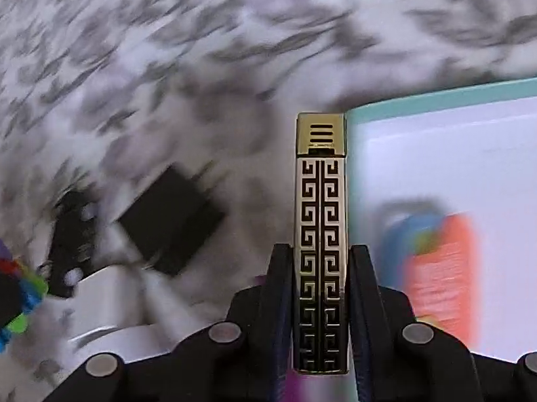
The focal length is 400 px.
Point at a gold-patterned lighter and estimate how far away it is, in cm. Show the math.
Location: (320, 251)
Endpoints: (295, 243), (346, 243)
Size in the image = 346 − 295 = 51 px
Physical size ≈ 1.4 cm
Depth = focal length × physical size ÷ size in the image = 400 × 1.4 ÷ 51 = 11.0 cm
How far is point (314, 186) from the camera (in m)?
0.115
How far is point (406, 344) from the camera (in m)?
0.073
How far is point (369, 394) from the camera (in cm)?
6.6
